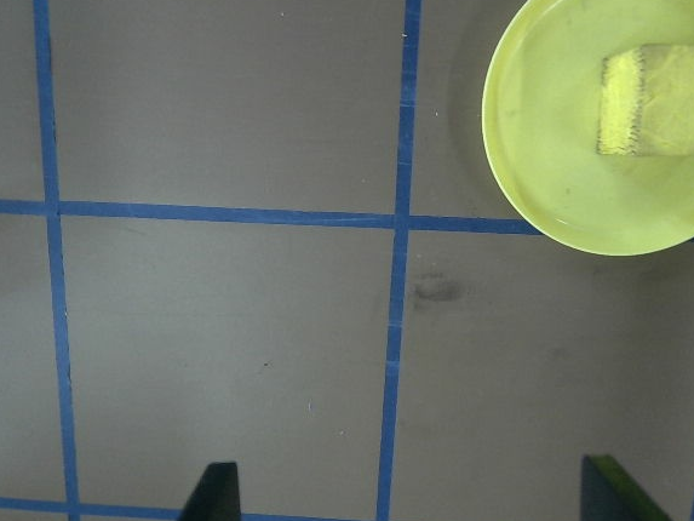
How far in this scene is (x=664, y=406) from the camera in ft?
1.308

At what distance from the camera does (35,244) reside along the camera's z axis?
405 mm

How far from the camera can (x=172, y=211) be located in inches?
15.45

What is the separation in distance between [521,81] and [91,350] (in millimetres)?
356

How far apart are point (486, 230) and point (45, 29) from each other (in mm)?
321

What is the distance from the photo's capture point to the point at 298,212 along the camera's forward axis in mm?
387

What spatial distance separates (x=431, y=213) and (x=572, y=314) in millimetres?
123

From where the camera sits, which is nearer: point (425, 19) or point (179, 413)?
point (425, 19)

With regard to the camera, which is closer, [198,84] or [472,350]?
[198,84]

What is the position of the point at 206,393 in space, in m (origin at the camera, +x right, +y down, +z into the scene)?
(-0.104, 0.099, 0.420)

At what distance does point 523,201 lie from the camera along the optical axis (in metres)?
0.363

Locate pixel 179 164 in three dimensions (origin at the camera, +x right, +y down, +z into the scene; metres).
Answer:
(-0.114, -0.066, 0.385)

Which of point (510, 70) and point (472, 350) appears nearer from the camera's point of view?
point (510, 70)

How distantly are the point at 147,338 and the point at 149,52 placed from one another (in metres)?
0.199

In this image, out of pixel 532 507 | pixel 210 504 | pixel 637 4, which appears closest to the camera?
pixel 210 504

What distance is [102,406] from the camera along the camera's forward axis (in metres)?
0.428

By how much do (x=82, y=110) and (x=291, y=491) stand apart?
0.314 metres

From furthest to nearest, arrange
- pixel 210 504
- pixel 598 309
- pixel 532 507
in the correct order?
pixel 532 507 > pixel 598 309 > pixel 210 504

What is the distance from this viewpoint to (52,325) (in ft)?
1.368

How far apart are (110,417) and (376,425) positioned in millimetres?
201

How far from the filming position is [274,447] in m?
0.426

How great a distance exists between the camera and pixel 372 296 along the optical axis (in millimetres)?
396

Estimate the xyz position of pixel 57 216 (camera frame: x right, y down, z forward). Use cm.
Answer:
(-20.3, -3.1, 39.9)
